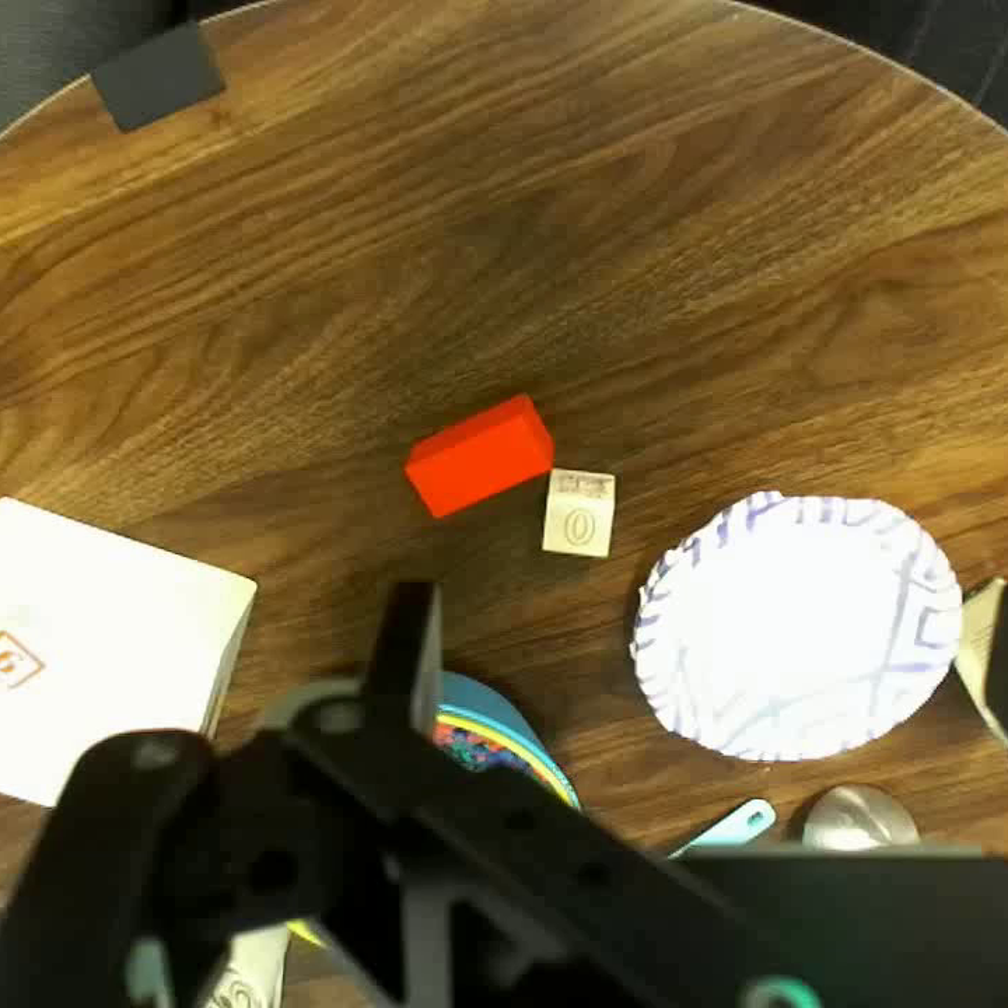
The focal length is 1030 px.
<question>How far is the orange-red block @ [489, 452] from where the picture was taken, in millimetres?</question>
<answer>Looks like 451 mm.</answer>
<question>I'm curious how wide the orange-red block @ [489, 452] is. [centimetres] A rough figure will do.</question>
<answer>Maybe 3 cm.</answer>
